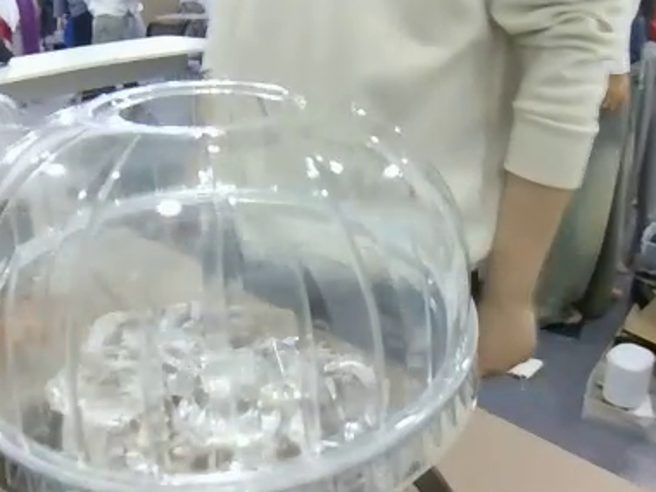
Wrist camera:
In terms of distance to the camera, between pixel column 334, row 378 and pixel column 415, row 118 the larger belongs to pixel column 415, row 118.
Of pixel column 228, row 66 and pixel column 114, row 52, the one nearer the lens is pixel column 228, row 66.
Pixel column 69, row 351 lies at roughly 80 millimetres from the camera.
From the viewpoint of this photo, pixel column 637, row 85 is 1942 millimetres away.
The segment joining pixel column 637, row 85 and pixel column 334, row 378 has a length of 2222 millimetres.
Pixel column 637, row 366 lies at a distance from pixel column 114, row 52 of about 2060 millimetres.
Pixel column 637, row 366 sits 1550 millimetres from the camera.
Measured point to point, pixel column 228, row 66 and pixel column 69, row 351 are 552 millimetres apart.
